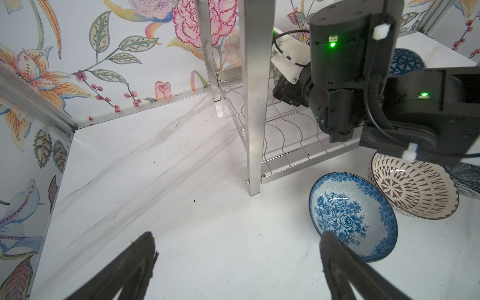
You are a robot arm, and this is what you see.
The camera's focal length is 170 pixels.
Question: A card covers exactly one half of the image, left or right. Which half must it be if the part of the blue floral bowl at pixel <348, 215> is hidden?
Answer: right

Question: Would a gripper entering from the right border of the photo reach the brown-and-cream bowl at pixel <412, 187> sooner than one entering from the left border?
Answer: yes

